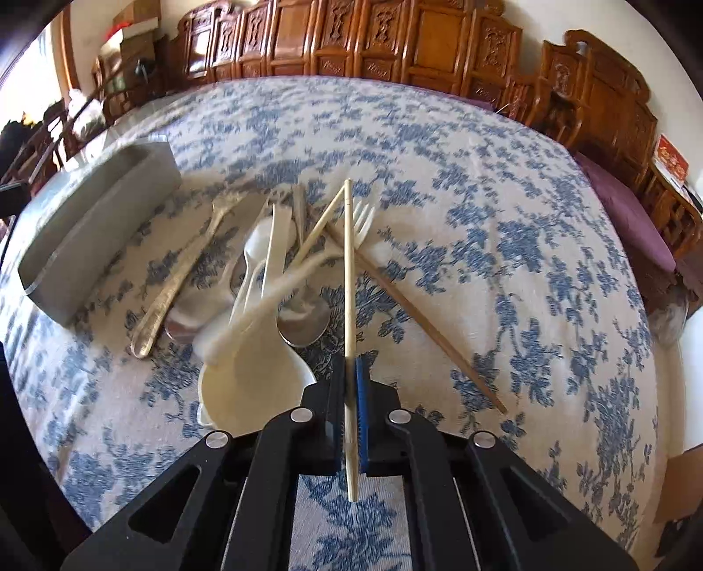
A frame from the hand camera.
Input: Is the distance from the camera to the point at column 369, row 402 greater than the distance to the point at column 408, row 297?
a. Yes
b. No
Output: b
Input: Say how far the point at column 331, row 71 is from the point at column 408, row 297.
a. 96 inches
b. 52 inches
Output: b
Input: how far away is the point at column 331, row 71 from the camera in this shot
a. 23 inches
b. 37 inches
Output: b
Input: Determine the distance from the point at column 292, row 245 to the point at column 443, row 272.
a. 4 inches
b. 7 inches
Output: a
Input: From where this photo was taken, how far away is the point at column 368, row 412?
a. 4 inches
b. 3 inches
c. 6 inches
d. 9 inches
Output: b
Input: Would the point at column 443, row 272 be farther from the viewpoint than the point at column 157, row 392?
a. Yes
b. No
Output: a
